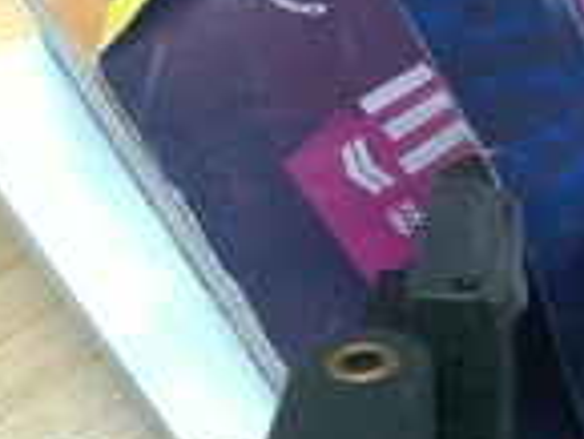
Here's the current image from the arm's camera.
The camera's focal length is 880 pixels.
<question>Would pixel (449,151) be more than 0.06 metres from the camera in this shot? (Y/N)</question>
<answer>Y</answer>
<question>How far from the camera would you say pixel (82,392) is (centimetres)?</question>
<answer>Roughly 14.4 centimetres from the viewpoint.</answer>
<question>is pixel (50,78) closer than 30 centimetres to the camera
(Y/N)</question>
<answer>Y</answer>
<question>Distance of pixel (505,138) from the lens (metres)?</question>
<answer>It's 0.091 metres away.</answer>
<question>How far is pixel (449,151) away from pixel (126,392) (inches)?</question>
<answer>About 2.4 inches apart.</answer>
